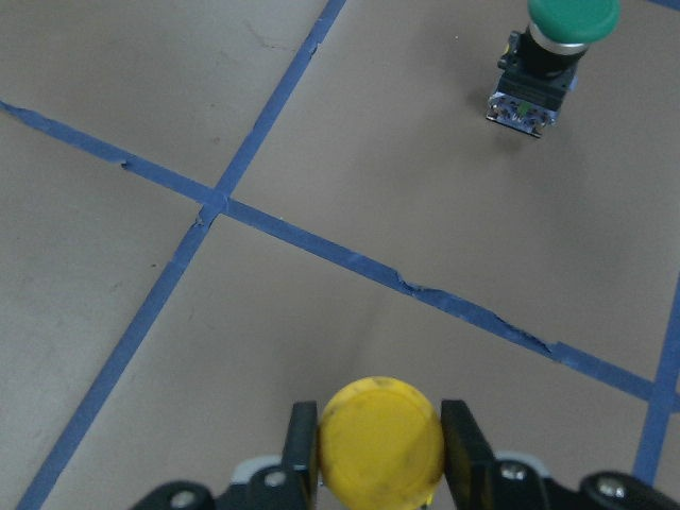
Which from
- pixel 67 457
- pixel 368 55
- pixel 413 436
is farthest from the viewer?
pixel 368 55

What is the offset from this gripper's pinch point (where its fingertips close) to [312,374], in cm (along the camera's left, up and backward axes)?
(2.6, 0.1, -7.4)

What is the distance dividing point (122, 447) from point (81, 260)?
98 millimetres

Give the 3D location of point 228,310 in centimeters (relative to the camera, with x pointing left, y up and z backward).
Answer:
(5.6, -2.8, -24.6)

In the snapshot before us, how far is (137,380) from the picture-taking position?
236 millimetres

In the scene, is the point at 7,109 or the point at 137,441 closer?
the point at 137,441

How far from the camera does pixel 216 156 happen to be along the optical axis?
0.904ft

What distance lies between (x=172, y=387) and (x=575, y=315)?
0.646 ft

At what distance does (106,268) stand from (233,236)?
67 mm

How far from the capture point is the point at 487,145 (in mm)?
273

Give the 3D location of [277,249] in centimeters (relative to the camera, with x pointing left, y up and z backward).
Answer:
(3.3, 0.3, -25.6)

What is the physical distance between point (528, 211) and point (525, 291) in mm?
44

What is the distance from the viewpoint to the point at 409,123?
10.99 inches

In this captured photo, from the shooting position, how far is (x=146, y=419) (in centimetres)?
23.0

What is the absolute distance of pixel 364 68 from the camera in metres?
0.293

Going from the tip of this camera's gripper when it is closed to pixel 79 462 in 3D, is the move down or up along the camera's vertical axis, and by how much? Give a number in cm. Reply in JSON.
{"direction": "down", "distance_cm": 3.7}

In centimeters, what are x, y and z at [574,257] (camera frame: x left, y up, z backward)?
(-11.7, -0.1, -25.0)

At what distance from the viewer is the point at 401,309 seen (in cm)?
24.4

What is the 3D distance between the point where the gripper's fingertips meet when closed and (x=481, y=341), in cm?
9.6

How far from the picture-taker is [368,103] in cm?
28.4

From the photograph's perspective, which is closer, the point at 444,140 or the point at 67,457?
the point at 67,457

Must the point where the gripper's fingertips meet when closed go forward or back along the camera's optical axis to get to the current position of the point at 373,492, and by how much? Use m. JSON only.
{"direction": "back", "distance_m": 0.031}

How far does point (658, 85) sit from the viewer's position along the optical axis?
28.2 cm

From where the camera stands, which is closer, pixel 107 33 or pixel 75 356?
pixel 75 356

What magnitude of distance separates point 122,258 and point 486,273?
0.613 feet

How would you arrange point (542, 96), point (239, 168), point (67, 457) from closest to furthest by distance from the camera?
point (67, 457), point (542, 96), point (239, 168)

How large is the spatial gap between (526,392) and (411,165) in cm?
12.9
